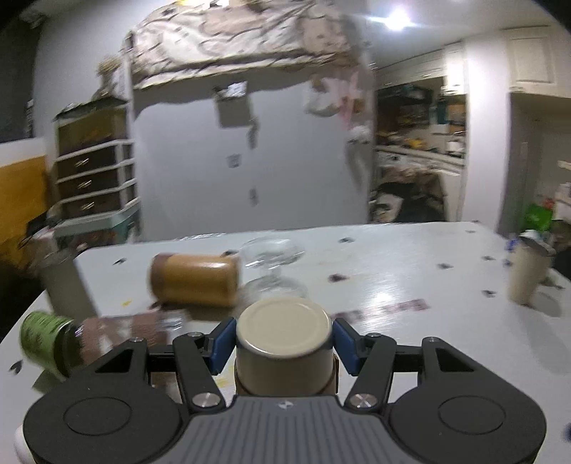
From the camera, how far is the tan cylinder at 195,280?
Around 13in.

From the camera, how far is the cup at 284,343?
Around 5in.

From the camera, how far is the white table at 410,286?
Around 16in.

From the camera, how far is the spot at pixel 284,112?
Around 41in.

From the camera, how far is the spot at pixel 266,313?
Around 5in.

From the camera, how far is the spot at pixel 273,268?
Around 10in.

